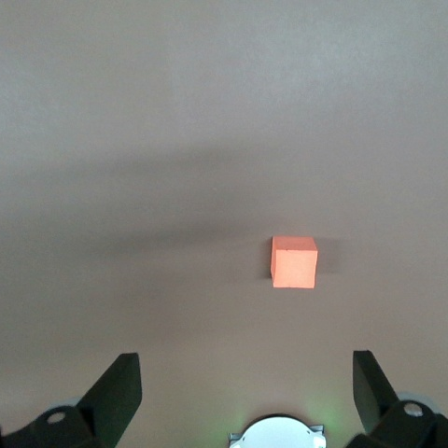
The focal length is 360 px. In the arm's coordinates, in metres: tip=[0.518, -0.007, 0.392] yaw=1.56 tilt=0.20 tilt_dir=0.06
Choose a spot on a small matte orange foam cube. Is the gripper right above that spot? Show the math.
Small matte orange foam cube: pixel (294, 254)
Going straight down, the gripper lands at: (256, 183)
Error right in the picture ≈ 0.052 m
Error up in the picture ≈ -0.092 m
Picture right, in the arm's axes = (cos(yaw), sin(yaw)) = (cos(1.56), sin(1.56)) = (0.011, 1.000)
Picture up, in the arm's axes = (-sin(yaw), cos(yaw)) = (-1.000, 0.011)
Move = error right × picture right + error up × picture up = 0.052 × (0.011, 1.000) + (-0.092) × (-1.000, 0.011) = (0.093, 0.051) m
Target = tip + move = (0.518, -0.007) + (0.093, 0.051) = (0.611, 0.044) m
Distance to move = √(0.093² + 0.051²) = 0.106 m
Lined up (within 0.02 m)? 0.106 ≥ 0.02, so no
